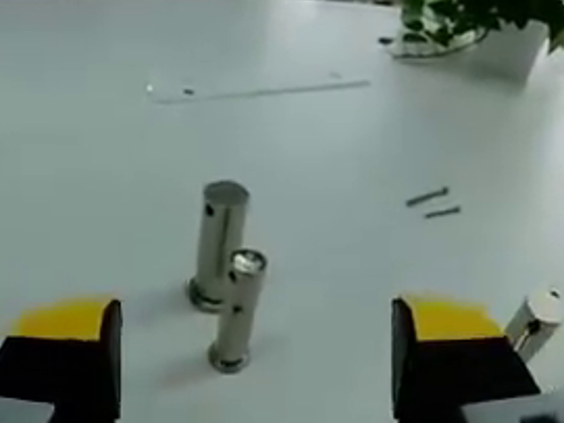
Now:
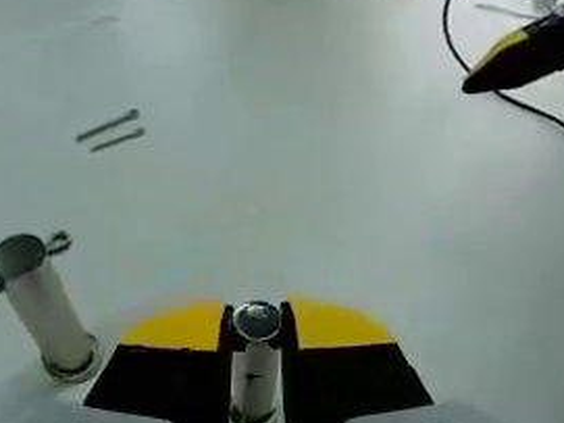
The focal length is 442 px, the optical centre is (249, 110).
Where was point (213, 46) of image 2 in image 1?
[472, 139]
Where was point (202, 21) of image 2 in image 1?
[450, 110]
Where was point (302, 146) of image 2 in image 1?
out of view
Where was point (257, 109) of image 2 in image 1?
[530, 207]
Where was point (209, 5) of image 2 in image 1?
[447, 94]
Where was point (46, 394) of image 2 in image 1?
out of view
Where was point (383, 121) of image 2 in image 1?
out of view
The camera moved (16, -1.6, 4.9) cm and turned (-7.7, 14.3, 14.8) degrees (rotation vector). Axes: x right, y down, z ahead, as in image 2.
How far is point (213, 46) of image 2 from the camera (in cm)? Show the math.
Match in image 1: (472, 139)
Lens distortion: too large to triangulate
Depth by eye: about 44.2 cm
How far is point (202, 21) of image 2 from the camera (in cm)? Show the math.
Match in image 1: (450, 110)
Lens distortion: too large to triangulate
Depth by eye: about 51.5 cm
